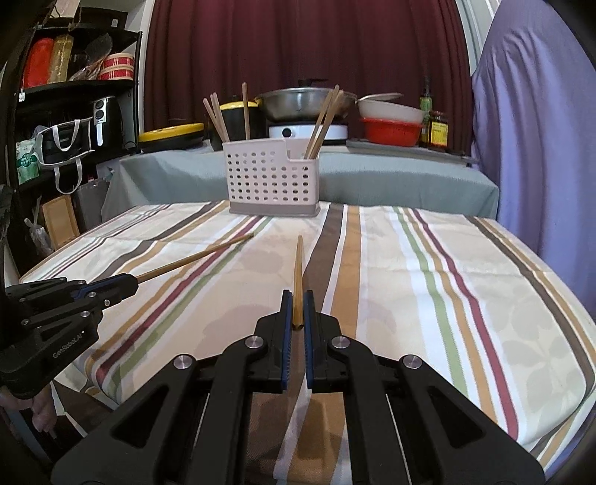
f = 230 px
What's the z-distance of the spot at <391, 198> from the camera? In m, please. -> 0.527 m
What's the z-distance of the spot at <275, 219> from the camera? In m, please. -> 0.425 m
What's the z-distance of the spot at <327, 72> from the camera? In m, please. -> 0.846 m
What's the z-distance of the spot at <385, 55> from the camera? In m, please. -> 0.743 m
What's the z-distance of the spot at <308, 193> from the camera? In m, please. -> 0.411 m
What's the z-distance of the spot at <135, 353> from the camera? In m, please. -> 0.142 m
